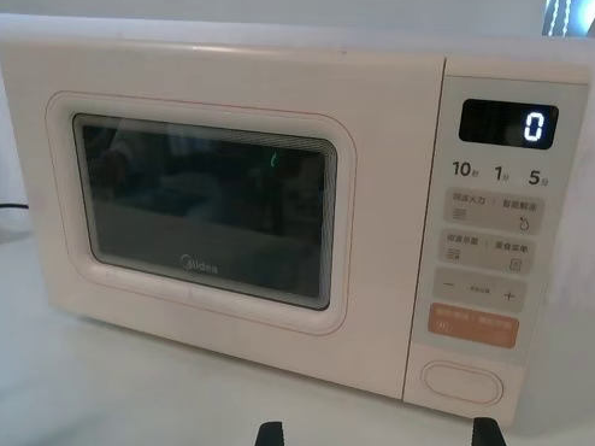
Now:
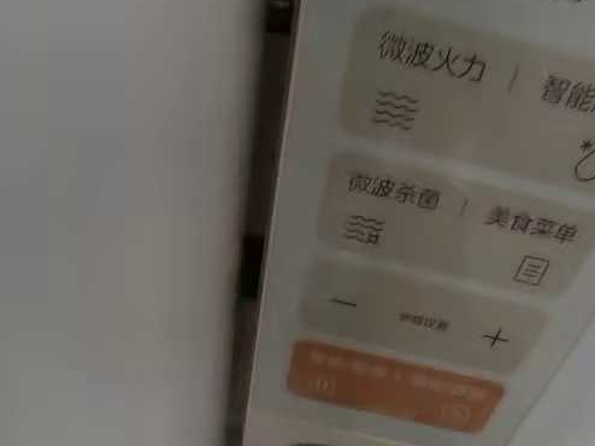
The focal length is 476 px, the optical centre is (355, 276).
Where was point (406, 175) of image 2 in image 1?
[466, 233]
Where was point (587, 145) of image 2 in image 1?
[521, 218]
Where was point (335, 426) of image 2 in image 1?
[449, 349]
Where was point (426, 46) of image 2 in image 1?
[467, 195]
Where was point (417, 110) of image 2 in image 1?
[466, 213]
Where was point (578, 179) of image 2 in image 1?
[522, 229]
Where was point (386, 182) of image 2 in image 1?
[459, 236]
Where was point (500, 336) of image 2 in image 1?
[511, 294]
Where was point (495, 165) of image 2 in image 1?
[494, 228]
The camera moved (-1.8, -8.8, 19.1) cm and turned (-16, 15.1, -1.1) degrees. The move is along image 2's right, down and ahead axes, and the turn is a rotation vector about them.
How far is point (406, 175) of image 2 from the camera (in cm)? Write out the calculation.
In image 1: (466, 233)
Lens distortion: small
Corrected for the turn = (466, 233) rotated by (16, -15.1, 1.1) degrees = (343, 95)
Disparity in y = 95 − 175 = -80 px
Pixels from centre = 95 − 276 = -181 px
Depth = (focal length × move down − pixels from centre × move ahead) ÷ disparity = (476 × (-8.8) − (-181) × 19.1) ÷ (-80) = (-4188.8 − (-3457.1)) ÷ (-80) = -731.7 ÷ (-80) = 9.1 cm
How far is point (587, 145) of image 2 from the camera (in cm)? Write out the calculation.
In image 1: (521, 218)
Lens distortion: small
Corrected for the turn = (521, 218) rotated by (16, -15.1, 1.1) degrees = (398, 84)
Disparity in x = 398 − 587 = -189 px
Pixels from centre = 398 − 355 = 43 px
Depth = (focal length × move right − pixels from centre × move ahead) ÷ disparity = (476 × (-1.8) − 43 × 19.1) ÷ (-189) = (-856.8 − 821.3) ÷ (-189) = -1678.1 ÷ (-189) = 8.9 cm
